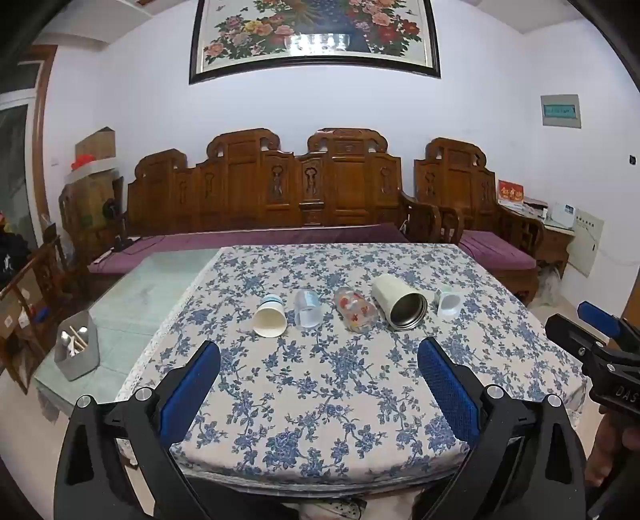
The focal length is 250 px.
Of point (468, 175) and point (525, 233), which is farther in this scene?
point (468, 175)

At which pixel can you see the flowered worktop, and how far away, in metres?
[320, 379], 0.393 metres

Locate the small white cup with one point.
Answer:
[447,301]

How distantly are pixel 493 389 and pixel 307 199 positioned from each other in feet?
5.14

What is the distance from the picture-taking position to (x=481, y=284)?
66.2 cm

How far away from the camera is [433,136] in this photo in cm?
141.4

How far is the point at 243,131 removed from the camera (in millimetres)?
1410

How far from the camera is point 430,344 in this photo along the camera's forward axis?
0.10 meters

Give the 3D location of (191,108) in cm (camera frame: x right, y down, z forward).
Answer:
(-93.5, -119.5, 132.3)

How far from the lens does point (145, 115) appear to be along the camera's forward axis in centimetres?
129.7

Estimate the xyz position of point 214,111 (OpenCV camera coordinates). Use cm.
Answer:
(-74.5, -113.2, 134.9)

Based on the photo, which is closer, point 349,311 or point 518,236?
point 349,311

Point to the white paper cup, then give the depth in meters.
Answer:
(270,317), 0.479 meters

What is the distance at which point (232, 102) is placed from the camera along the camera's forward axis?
1.33m

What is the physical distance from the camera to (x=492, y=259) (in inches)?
41.30

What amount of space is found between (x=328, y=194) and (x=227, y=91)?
42.20 inches

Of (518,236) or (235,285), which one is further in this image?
(518,236)

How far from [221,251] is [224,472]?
805mm

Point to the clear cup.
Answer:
(307, 309)

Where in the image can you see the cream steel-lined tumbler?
(400, 306)

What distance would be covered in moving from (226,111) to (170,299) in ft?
4.66

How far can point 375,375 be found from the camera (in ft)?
1.31

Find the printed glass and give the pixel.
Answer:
[354,310]
